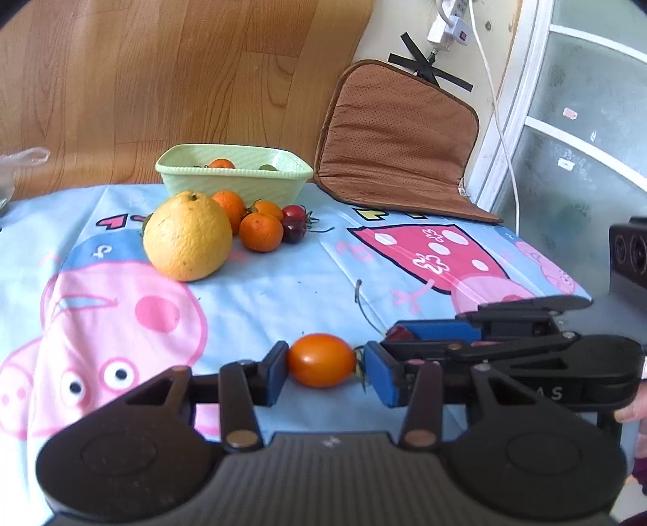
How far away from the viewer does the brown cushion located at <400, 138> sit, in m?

approximately 0.511m

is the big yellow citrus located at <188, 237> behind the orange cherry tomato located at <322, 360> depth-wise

yep

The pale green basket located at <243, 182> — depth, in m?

approximately 0.276m

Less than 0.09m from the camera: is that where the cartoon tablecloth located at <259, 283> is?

nope

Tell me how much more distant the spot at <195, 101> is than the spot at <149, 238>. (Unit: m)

approximately 0.173m

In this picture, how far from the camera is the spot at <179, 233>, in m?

approximately 0.172m

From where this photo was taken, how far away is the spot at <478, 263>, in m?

approximately 0.339m

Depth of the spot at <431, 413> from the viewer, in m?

approximately 0.069m

